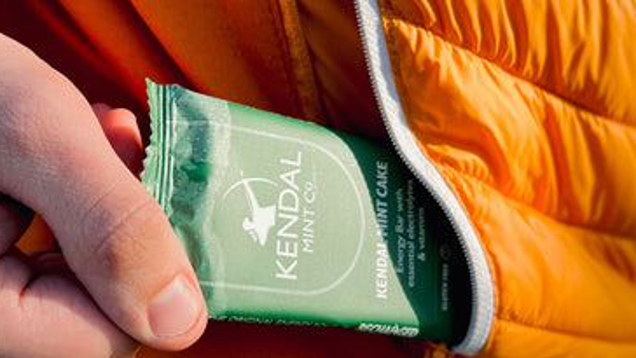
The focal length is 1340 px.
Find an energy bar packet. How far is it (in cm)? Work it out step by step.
Position in the image: (303, 222)
Edge pixels: (152, 138), (467, 313)
Apparent span = sqrt((467 - 152)^2 + (313 - 138)^2) = 360 px
True span ≈ 9.5 cm
Depth = focal length * true span / apparent span = 1340 * 9.5 / 360 = 35.4 cm
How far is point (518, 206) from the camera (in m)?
0.38
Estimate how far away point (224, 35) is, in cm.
36.4
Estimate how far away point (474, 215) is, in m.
0.36
